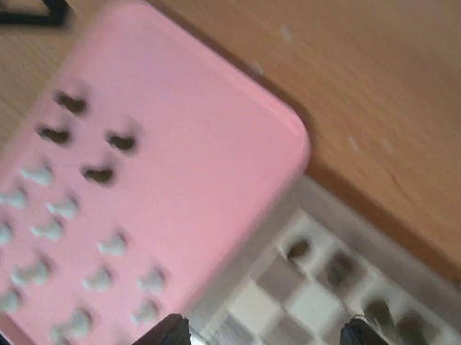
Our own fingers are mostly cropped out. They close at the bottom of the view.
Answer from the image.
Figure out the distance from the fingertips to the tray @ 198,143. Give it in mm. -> 231 millimetres
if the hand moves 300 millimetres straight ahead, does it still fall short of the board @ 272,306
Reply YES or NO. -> NO
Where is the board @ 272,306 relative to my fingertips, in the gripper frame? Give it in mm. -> right 2 millimetres; down 106 millimetres; forward 135 millimetres
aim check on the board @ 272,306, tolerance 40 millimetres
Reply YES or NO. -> NO
